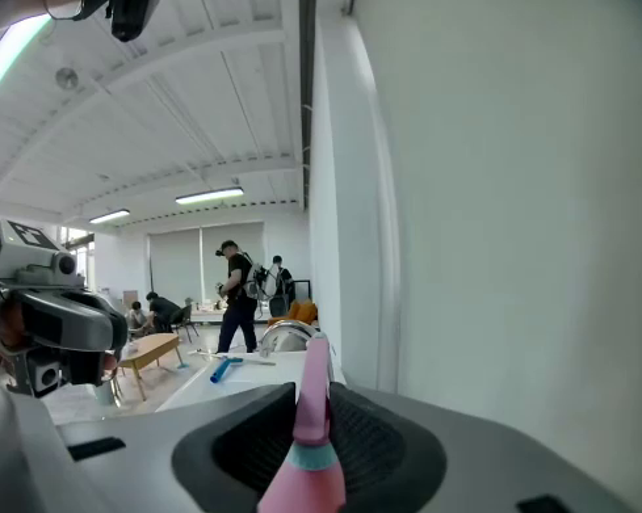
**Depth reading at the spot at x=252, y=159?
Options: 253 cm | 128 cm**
253 cm

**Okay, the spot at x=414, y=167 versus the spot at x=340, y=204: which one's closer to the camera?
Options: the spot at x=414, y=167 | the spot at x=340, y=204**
the spot at x=414, y=167

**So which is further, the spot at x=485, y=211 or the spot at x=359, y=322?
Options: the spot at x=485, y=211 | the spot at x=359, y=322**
the spot at x=359, y=322

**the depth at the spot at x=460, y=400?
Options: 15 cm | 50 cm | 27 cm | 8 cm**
27 cm

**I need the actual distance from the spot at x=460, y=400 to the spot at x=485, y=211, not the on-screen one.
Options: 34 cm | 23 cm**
34 cm

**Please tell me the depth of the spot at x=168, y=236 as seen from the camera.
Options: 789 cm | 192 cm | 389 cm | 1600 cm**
389 cm

